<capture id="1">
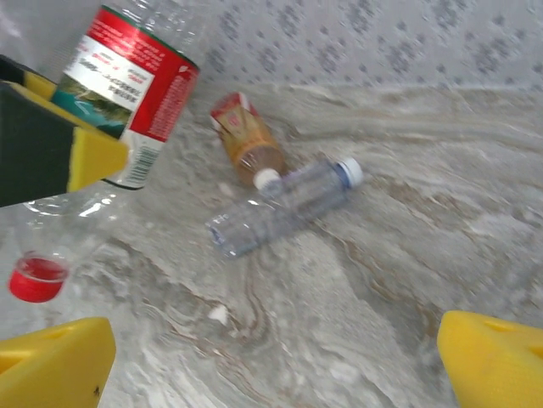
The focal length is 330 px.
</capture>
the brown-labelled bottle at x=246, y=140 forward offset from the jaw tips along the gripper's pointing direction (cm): 33.4
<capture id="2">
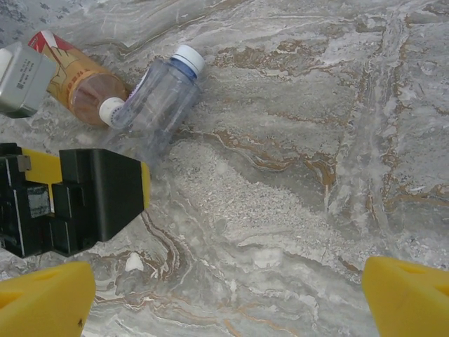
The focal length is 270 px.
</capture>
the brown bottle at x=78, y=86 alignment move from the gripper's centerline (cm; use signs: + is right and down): [-15.4, -2.9]
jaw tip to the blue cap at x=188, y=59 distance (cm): 23.3
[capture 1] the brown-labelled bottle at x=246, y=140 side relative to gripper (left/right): left
